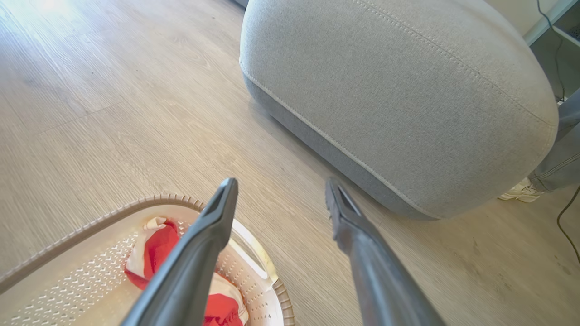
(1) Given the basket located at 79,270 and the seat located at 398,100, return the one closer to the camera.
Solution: The closer one is the basket.
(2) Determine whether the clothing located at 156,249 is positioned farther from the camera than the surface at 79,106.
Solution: No.
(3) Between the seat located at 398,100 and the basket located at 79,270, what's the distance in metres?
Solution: Approximately 0.459 metres.
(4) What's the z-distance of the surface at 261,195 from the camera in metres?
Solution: It's about 0.462 metres away.
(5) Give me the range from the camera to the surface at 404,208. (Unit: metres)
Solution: Roughly 0.438 metres from the viewpoint.
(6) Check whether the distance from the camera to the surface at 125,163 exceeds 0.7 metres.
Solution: No.
